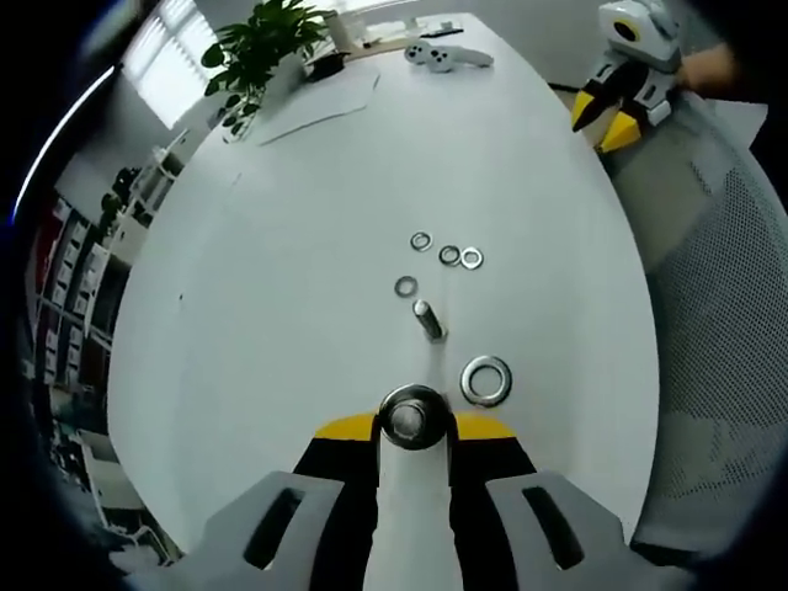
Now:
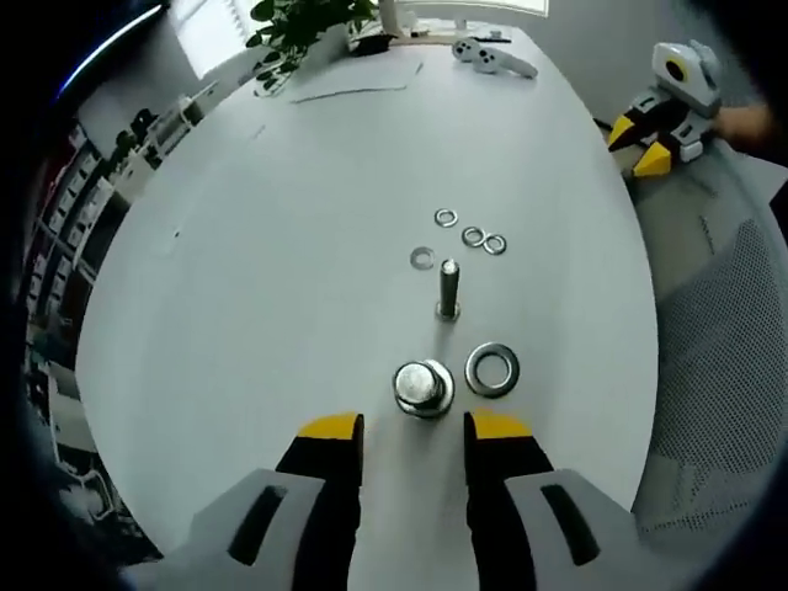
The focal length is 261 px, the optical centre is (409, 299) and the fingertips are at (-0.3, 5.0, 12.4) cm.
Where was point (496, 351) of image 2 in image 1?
[489, 363]
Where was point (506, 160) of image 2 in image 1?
[474, 165]
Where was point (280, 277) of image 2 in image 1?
[282, 323]
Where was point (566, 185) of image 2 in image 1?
[538, 178]
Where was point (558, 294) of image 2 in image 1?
[541, 297]
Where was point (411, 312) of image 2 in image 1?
[402, 337]
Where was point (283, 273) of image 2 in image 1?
[284, 319]
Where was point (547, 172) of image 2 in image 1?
[516, 169]
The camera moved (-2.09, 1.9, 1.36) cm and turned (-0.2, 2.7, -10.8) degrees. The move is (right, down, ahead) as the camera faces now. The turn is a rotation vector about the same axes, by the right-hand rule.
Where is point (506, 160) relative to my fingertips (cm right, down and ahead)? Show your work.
In image 1: (474, 165)
Lens distortion: too large to triangulate
Depth by eye ≈ 23.6 cm
Right of the camera ≈ 10.3 cm
Down from the camera ≈ -14.8 cm
Offset = (right, down, depth) − fingertips = (10.3, -14.8, 23.6) − (-0.3, 5.0, 12.4) = (10.6, -19.8, 11.2) cm
Between the fingers? no
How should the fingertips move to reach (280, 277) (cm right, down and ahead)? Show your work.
In image 1: (282, 323)
Lens distortion: too large to triangulate
Depth by eye ≈ 20.8 cm
Right of the camera ≈ -11.3 cm
Down from the camera ≈ -1.9 cm
Offset = (right, down, depth) − fingertips = (-11.3, -1.9, 20.8) − (-0.3, 5.0, 12.4) = (-11.0, -6.9, 8.4) cm
Between the fingers? no
